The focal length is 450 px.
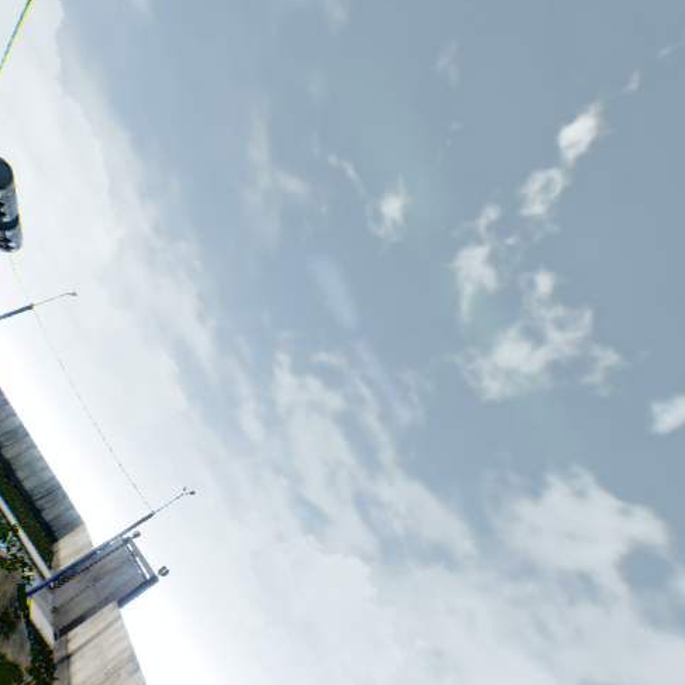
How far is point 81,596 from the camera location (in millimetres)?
27015

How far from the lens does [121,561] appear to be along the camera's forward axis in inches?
1179

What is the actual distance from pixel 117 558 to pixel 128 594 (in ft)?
21.8

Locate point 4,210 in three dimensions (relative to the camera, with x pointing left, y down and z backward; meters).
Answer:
(8.04, -3.02, -10.24)

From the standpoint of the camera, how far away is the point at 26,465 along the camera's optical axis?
134ft

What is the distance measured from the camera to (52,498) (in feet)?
137

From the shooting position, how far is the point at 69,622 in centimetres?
2407

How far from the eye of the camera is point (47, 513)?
4115cm

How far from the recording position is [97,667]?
18.7 metres

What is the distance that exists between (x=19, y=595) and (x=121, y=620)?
6.42 m

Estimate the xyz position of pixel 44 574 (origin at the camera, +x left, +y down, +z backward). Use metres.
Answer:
(22.37, 17.28, -29.87)

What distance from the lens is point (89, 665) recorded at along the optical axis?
1903cm

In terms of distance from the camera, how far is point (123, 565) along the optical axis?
29.1 meters

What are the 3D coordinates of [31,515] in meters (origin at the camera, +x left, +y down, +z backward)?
(29.23, 16.19, -37.88)
